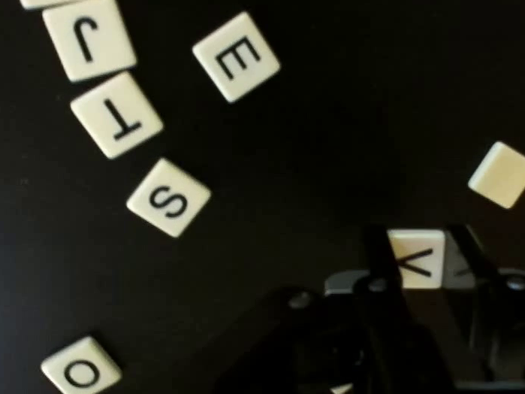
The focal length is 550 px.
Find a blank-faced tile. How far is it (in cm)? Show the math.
Location: (504, 175)
Opposite edges: (487, 199), (519, 152)
Apparent size = √((519 - 487)² + (199 - 152)²) = 57 px
Physical size ≈ 2.0 cm
Depth = focal length · physical size / apparent size = 550 · 2.0 / 57 = 19.3 cm
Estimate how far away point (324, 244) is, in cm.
19.2
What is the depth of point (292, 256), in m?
0.191
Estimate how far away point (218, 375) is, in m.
0.096
